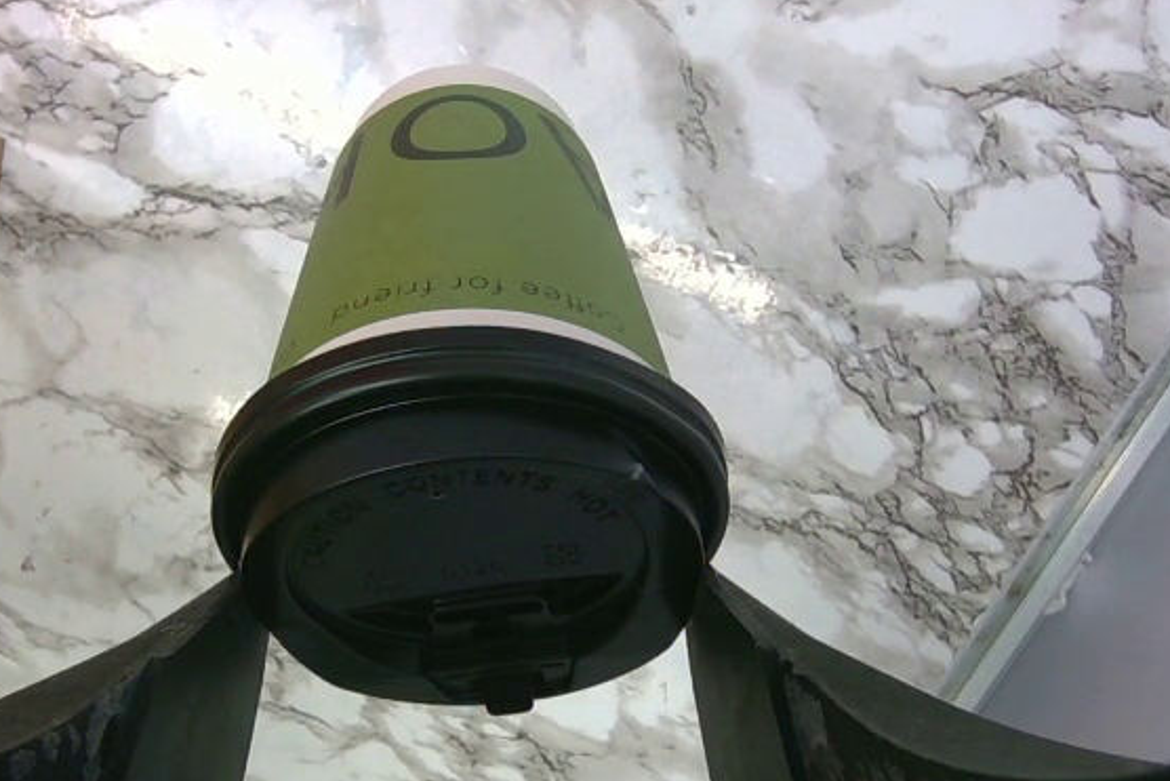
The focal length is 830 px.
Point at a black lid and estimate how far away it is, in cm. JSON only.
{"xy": [468, 512], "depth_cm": 11.6}
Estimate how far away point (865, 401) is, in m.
0.345
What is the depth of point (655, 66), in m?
0.322
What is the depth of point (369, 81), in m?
0.334
